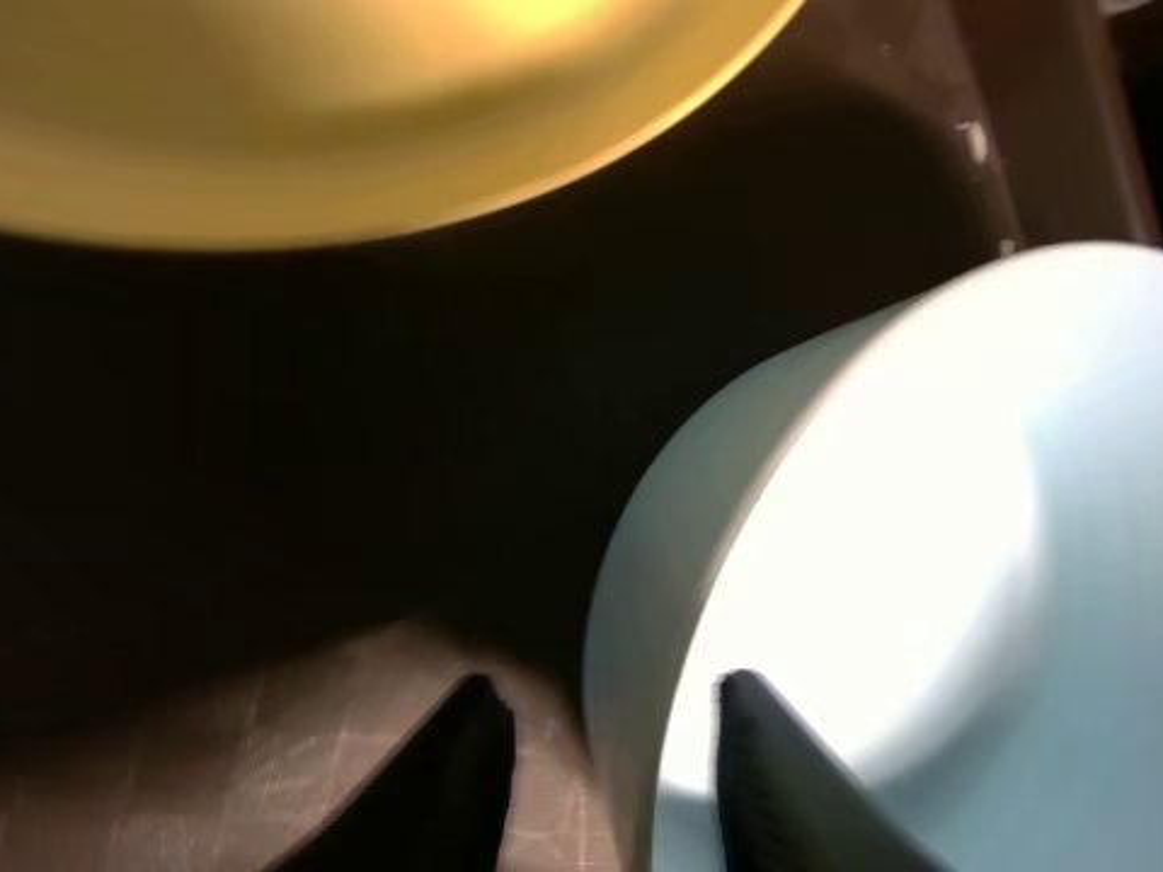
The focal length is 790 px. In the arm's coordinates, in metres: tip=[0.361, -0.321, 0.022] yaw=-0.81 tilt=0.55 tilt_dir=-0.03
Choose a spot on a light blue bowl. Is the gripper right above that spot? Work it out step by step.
Light blue bowl: at (994, 519)
Where the gripper would land: (526, 647)
Gap right in the picture: about 0.084 m
Gap up in the picture: about 0.016 m
Picture right, in the arm's axes = (cos(yaw), sin(yaw)) = (cos(-0.81), sin(-0.81)) = (0.689, -0.724)
Picture up, in the arm's axes = (-sin(yaw), cos(yaw)) = (0.724, 0.689)
Move = gap right * picture right + gap up * picture up = 0.084 * (0.689, -0.724) + 0.016 * (0.724, 0.689) = (0.069, -0.050) m
Target = tip + move = (0.361, -0.321) + (0.069, -0.050) = (0.430, -0.371) m
Distance to move = sqrt(0.069^2 + (-0.050)^2) = 0.085 m
Lined up (within 0.02 m)? 0.085 >= 0.02, so no
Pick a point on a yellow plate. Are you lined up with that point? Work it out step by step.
Yellow plate: at (122, 122)
Where the gripper would land: (526, 647)
Gap right in the picture: about -0.050 m
Gap up in the picture: about 0.070 m
Picture right, in the arm's axes = (cos(yaw), sin(yaw)) = (cos(-0.81), sin(-0.81)) = (0.689, -0.724)
Picture up, in the arm's axes = (-sin(yaw), cos(yaw)) = (0.724, 0.689)
Move = gap right * picture right + gap up * picture up = -0.050 * (0.689, -0.724) + 0.070 * (0.724, 0.689) = (0.016, 0.084) m
Target = tip + move = (0.361, -0.321) + (0.016, 0.084) = (0.377, -0.237) m
Distance to move = sqrt(0.016^2 + 0.084^2) = 0.086 m
Lined up (within 0.02 m)? 0.086 >= 0.02, so no
